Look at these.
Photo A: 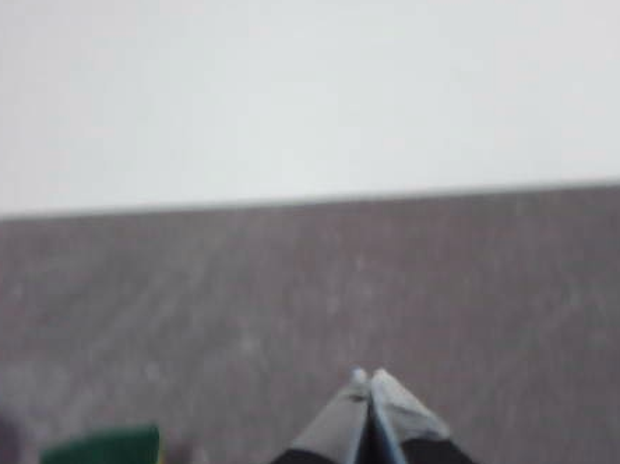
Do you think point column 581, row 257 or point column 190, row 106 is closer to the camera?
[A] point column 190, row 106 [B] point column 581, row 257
[B]
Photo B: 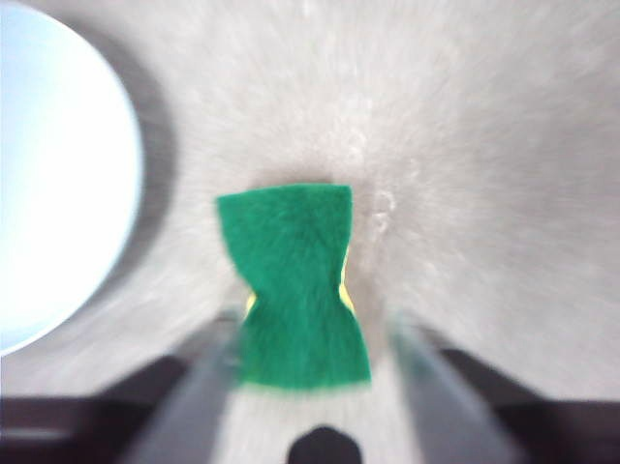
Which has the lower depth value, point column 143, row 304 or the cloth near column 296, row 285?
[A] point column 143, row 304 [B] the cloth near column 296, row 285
[B]
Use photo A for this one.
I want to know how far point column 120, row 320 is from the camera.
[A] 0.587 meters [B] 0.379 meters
[A]
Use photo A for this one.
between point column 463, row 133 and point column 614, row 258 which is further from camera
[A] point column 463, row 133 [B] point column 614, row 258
[A]
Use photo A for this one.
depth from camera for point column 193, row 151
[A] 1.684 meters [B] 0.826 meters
[B]
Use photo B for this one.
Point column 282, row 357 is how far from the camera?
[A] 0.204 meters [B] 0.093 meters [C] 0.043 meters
[A]
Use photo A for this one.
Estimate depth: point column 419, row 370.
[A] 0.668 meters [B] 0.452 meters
[B]
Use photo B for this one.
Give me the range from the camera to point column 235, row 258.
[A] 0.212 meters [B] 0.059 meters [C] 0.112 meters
[A]
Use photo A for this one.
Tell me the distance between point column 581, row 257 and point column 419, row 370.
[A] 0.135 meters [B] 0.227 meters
[B]
